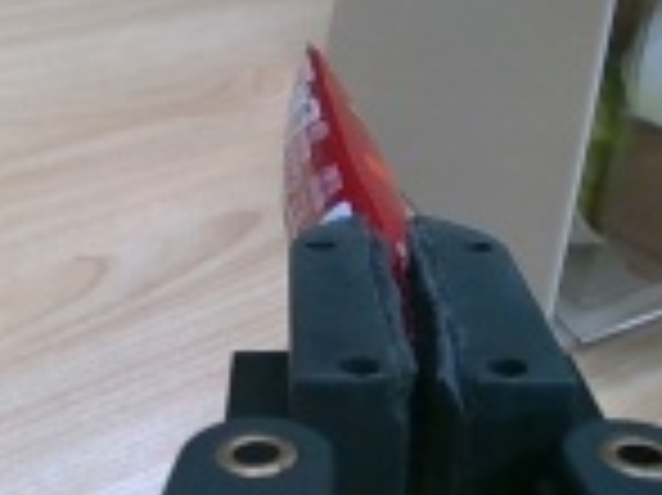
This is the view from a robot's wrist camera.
[request] Is the spot at pixel (614,470) or is the spot at pixel (655,249) the farther one from the camera?
[reply] the spot at pixel (655,249)
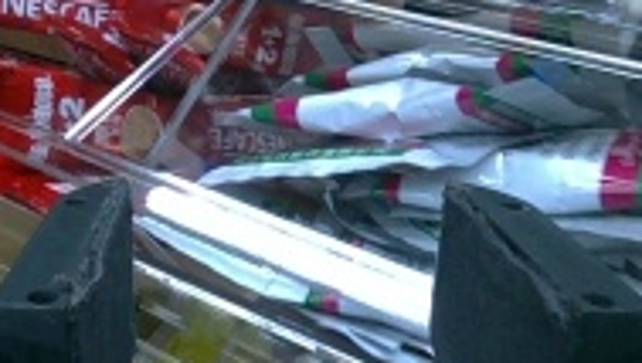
[request] Is the spot at pixel (212,11) or is the spot at pixel (212,286) the farther one from the camera?
[reply] the spot at pixel (212,11)
